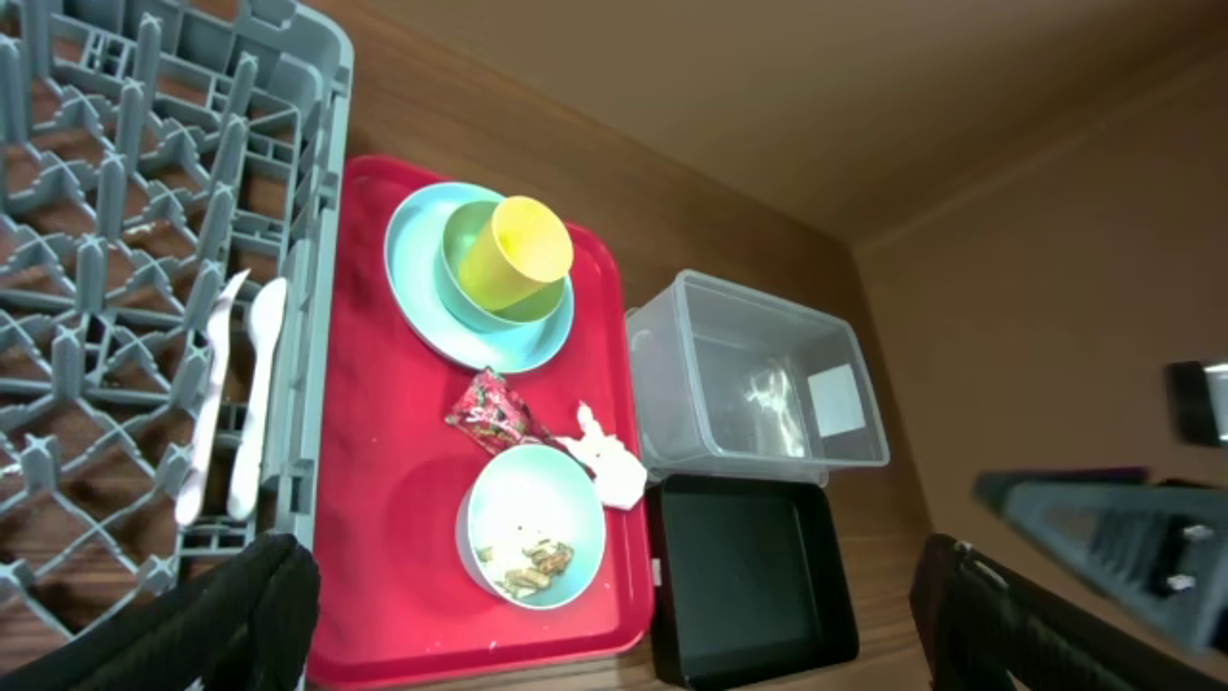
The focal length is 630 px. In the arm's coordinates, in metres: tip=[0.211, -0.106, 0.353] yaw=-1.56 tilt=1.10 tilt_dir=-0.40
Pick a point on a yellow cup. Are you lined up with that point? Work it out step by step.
Yellow cup: pixel (519, 260)
Going straight down, the gripper lands at: (213, 649)
Gap right in the picture: about 0.120 m
Gap up in the picture: about 0.273 m
Picture right, in the arm's axes = (cos(yaw), sin(yaw)) = (cos(-1.56), sin(-1.56)) = (0.011, -1.000)
Picture up, in the arm's axes = (-sin(yaw), cos(yaw)) = (1.000, 0.011)
Move = gap right * picture right + gap up * picture up = 0.120 * (0.011, -1.000) + 0.273 * (1.000, 0.011) = (0.274, -0.117) m
Target = tip + move = (0.211, -0.106) + (0.274, -0.117) = (0.485, -0.223) m
Length of the move = sqrt(0.274^2 + (-0.117)^2) = 0.298 m
Lined up (within 0.02 m)? 0.298 >= 0.02, so no
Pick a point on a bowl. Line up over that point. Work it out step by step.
Bowl: pixel (530, 496)
Going straight down, the gripper lands at: (213, 649)
Gap right in the picture: about 0.191 m
Gap up in the picture: about 0.119 m
Picture right, in the arm's axes = (cos(yaw), sin(yaw)) = (cos(-1.56), sin(-1.56)) = (0.011, -1.000)
Picture up, in the arm's axes = (-sin(yaw), cos(yaw)) = (1.000, 0.011)
Move = gap right * picture right + gap up * picture up = 0.191 * (0.011, -1.000) + 0.119 * (1.000, 0.011) = (0.121, -0.190) m
Target = tip + move = (0.211, -0.106) + (0.121, -0.190) = (0.332, -0.296) m
Length of the move = sqrt(0.121^2 + (-0.190)^2) = 0.225 m
Lined up to begin with (within 0.02 m)? 0.225 >= 0.02, so no
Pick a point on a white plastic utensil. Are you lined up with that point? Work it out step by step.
White plastic utensil: pixel (265, 313)
Going straight down, the gripper lands at: (213, 649)
Gap right in the picture: about -0.029 m, ignoring height (the point only appears right of the landing spot because of the viewpoint)
Gap up in the picture: about 0.191 m
Picture right, in the arm's axes = (cos(yaw), sin(yaw)) = (cos(-1.56), sin(-1.56)) = (0.011, -1.000)
Picture up, in the arm's axes = (-sin(yaw), cos(yaw)) = (1.000, 0.011)
Move = gap right * picture right + gap up * picture up = -0.029 * (0.011, -1.000) + 0.191 * (1.000, 0.011) = (0.191, 0.031) m
Target = tip + move = (0.211, -0.106) + (0.191, 0.031) = (0.402, -0.075) m
Length of the move = sqrt(0.191^2 + 0.031^2) = 0.193 m
Lined up (within 0.02 m)? 0.193 >= 0.02, so no
